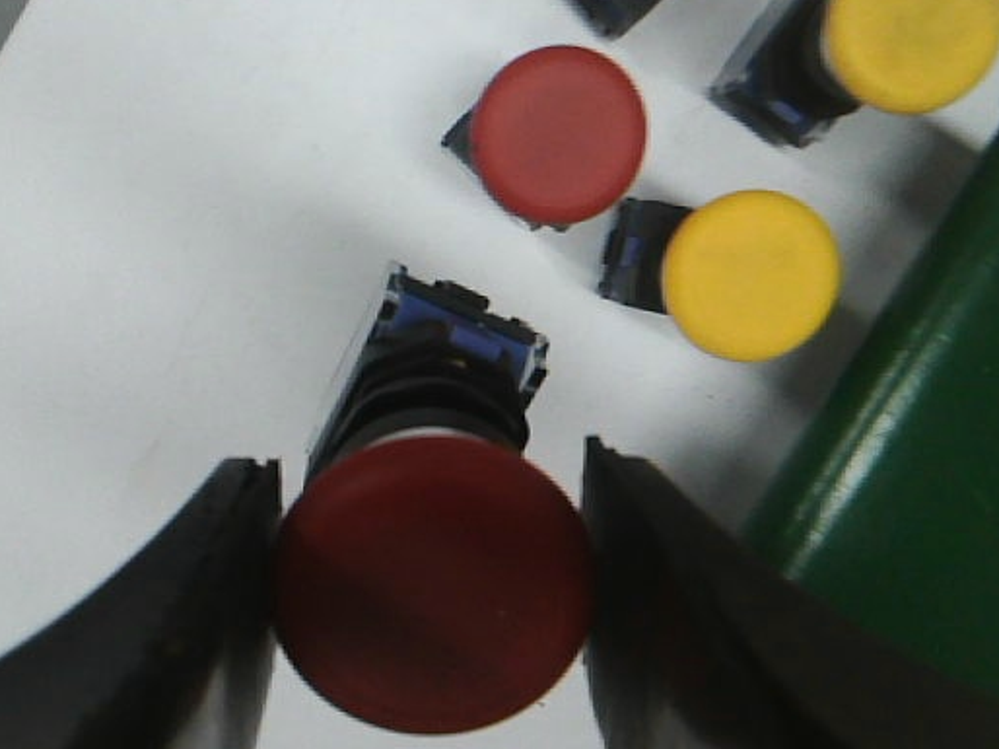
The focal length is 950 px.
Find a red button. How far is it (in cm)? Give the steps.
Position in the image: (436, 569)
Edge pixels: (276, 584), (591, 584)
Size in pixels = 591 - 276 = 315 px
Actual size ~ 3.7 cm
Depth = focal length * actual size / size in pixels = 950 * 3.7 / 315 = 11.2 cm
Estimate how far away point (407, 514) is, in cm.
10.8
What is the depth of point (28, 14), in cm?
26.9
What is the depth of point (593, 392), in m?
0.29
